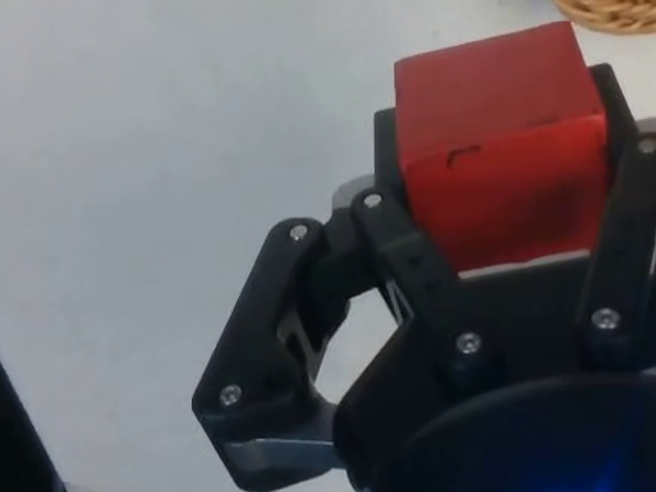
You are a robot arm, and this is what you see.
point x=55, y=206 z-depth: 53.9 cm.
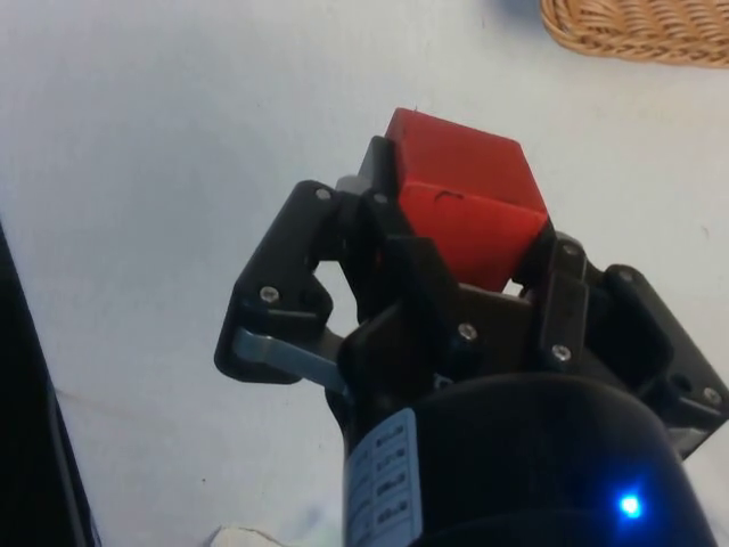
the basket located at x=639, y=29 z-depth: 39.4 cm.
